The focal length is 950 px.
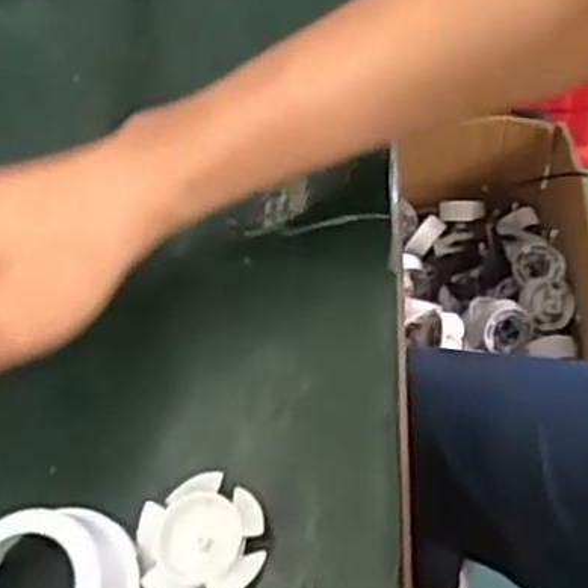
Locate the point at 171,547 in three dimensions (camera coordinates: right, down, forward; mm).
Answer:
(-38, 82, 338)

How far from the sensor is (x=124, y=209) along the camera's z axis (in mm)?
315

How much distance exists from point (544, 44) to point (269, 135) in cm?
10.4

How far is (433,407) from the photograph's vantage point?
58.3 centimetres

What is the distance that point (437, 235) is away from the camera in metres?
1.071

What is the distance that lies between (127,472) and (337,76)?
157mm

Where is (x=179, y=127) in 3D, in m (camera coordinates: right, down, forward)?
(-0.039, -0.057, 0.328)

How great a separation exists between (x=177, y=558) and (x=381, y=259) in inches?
5.23

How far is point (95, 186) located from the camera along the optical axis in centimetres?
31.6

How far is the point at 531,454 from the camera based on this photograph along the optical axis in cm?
56.2

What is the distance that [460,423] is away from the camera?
580 mm

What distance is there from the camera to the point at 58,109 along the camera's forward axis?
0.439 meters

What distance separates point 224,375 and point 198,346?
1.6 cm

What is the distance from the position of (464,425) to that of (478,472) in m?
0.028

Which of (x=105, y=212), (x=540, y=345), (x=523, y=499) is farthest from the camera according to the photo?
(x=540, y=345)

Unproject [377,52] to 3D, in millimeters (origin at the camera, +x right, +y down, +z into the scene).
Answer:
(28, -84, 323)

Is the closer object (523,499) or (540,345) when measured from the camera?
(523,499)

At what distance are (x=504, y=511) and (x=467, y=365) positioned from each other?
0.095m

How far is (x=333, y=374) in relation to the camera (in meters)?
0.376

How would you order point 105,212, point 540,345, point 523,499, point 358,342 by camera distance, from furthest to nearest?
point 540,345, point 523,499, point 358,342, point 105,212

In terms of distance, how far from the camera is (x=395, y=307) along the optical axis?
0.383 m

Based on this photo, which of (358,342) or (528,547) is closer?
(358,342)

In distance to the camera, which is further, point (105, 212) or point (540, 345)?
point (540, 345)
